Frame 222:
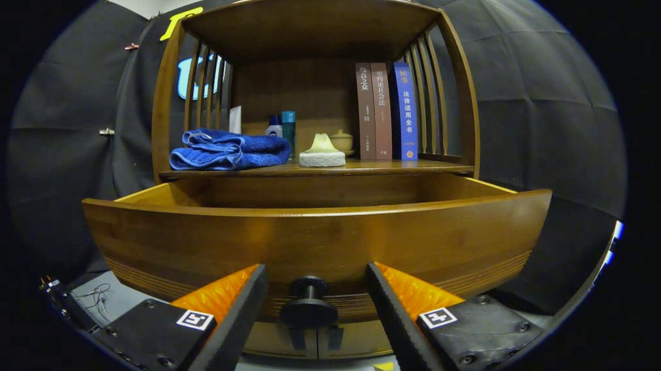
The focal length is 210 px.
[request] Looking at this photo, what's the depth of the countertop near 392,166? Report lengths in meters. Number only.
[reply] 0.324
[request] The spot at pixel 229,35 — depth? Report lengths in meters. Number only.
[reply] 0.359
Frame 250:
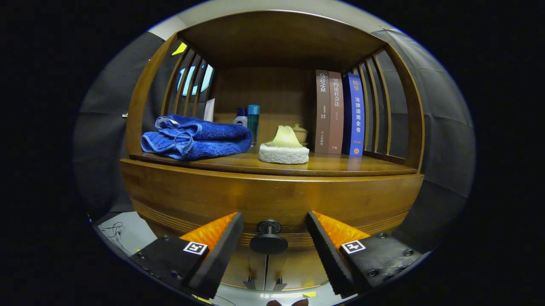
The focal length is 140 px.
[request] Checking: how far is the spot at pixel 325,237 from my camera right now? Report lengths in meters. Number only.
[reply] 0.087
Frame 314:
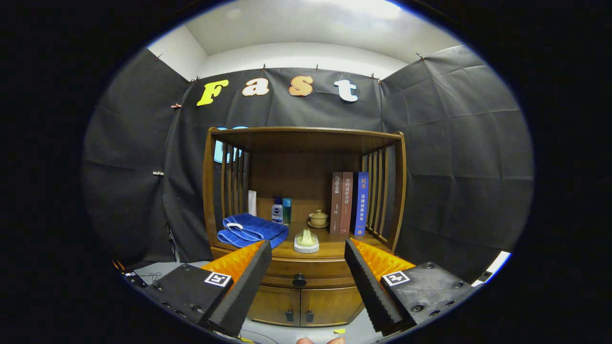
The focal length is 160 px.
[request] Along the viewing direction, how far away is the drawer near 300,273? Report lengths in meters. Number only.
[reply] 0.373
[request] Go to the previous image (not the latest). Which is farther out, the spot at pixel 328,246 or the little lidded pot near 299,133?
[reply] little lidded pot near 299,133
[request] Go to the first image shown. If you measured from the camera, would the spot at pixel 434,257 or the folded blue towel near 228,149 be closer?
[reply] spot at pixel 434,257
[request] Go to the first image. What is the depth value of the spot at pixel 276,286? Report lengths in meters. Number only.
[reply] 0.144
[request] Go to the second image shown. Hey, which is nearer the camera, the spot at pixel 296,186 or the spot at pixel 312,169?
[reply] spot at pixel 296,186
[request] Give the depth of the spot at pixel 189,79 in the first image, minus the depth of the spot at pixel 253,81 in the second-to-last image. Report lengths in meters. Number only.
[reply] -0.114
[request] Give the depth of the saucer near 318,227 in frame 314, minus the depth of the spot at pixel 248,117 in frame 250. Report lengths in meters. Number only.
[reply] 0.222
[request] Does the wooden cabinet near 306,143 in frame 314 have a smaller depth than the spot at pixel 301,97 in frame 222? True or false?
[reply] true
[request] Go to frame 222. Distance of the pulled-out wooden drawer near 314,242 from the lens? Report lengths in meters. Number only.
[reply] 0.140
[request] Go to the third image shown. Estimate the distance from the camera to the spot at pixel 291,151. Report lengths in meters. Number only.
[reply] 0.683
